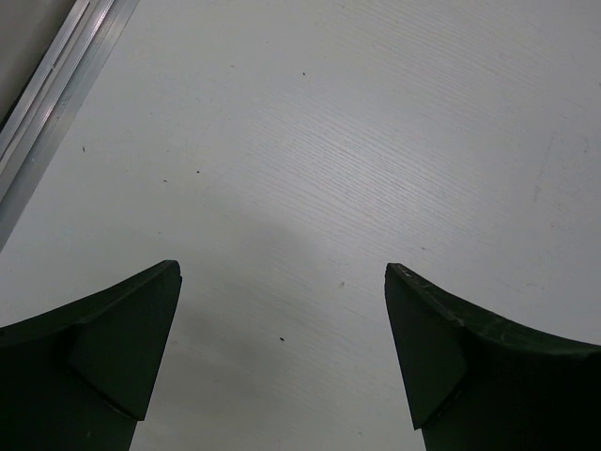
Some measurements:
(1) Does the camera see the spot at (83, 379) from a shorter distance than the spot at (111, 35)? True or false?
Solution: True
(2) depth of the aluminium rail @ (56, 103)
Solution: 11.8 inches
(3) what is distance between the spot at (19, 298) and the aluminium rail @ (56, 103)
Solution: 6.3 inches
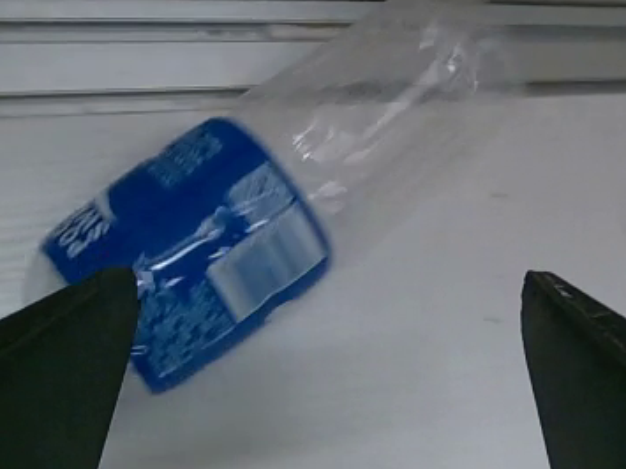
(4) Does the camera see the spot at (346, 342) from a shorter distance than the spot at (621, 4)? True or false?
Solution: True
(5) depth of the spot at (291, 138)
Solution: 10.6 inches
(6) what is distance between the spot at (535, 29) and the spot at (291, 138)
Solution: 5.0 inches
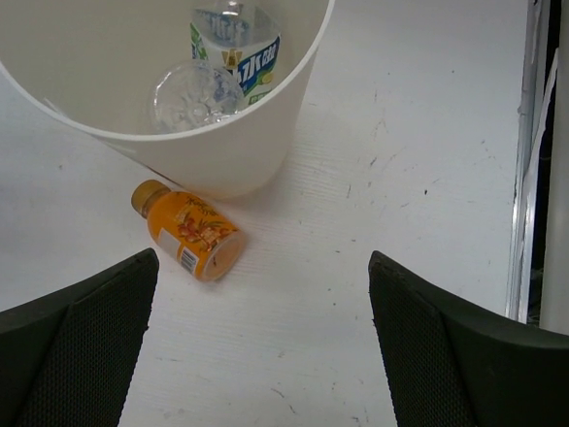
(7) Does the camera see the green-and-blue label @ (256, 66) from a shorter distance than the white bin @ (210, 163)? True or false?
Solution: False
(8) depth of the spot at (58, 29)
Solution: 9.7 inches
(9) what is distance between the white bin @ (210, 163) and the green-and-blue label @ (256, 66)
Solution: 4.2 inches
